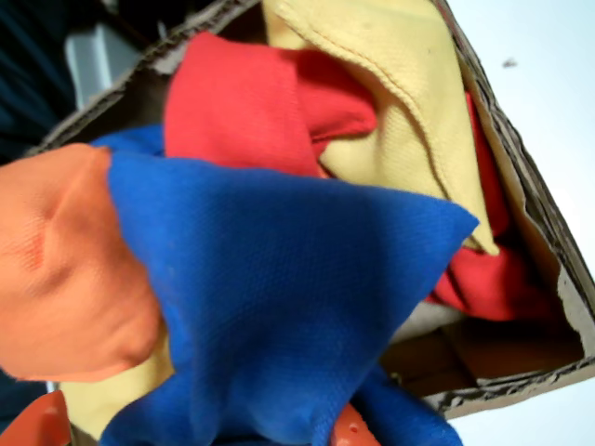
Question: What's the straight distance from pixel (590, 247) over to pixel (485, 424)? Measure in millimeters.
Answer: Approximately 112 millimeters.

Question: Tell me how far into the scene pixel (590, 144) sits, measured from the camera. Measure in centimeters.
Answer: 16.6 centimeters or so.

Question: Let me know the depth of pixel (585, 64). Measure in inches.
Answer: Looks like 6.5 inches.

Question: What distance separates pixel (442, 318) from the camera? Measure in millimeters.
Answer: Its depth is about 182 millimeters.

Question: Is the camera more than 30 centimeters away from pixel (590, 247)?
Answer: No

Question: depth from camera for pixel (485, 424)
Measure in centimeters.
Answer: Close to 18.2 centimeters.

